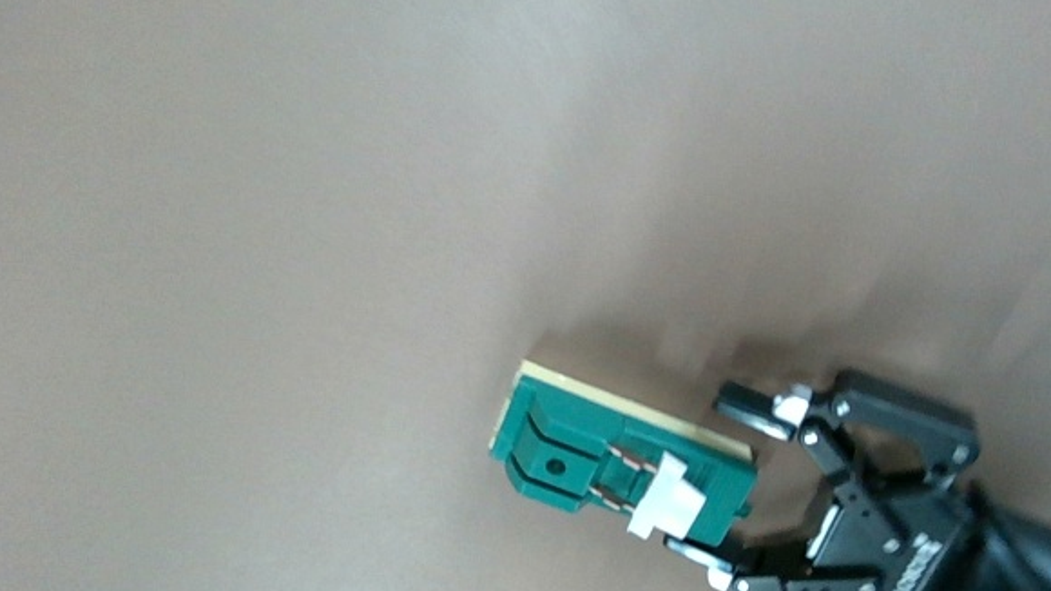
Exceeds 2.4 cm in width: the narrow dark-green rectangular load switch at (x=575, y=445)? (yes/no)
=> yes
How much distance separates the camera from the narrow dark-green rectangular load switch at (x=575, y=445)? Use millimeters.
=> 295 mm
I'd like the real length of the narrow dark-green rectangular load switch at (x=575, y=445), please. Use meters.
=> 0.122 m
